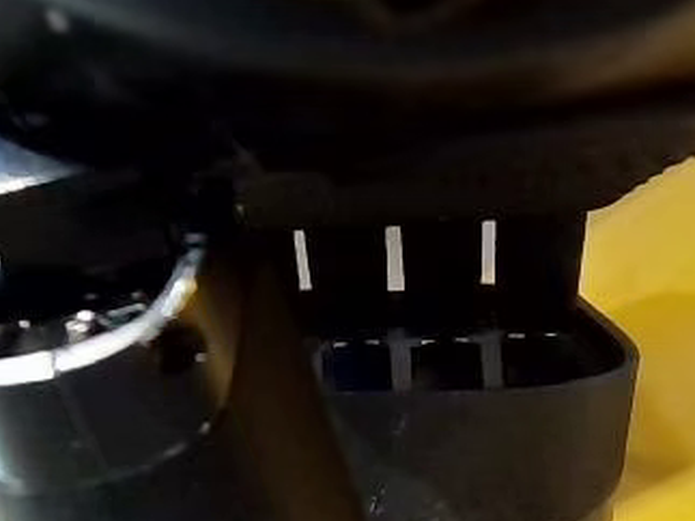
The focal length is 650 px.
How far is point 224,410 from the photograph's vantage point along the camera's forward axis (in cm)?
6.2

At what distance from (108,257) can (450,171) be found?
3.5cm

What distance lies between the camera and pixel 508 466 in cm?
10.4

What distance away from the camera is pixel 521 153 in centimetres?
6.4

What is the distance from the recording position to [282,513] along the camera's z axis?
6.7cm

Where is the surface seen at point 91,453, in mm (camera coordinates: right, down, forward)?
(-24, 18, 59)

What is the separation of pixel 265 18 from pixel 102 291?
3.0cm

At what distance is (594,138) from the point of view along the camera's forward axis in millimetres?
61

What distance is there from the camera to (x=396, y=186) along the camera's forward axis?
0.070 m

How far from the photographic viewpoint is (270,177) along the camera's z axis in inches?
2.60

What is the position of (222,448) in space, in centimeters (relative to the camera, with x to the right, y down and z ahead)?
(-1.2, 1.9, 6.3)

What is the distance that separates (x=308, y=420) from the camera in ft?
0.235

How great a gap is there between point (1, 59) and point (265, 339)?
3.2 cm

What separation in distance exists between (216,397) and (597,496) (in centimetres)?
8.1

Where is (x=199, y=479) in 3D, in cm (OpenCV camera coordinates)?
(-1.5, 2.2, 6.2)

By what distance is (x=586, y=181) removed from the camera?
72 mm

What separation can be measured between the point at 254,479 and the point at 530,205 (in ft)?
0.148

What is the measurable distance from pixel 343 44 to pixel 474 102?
12mm
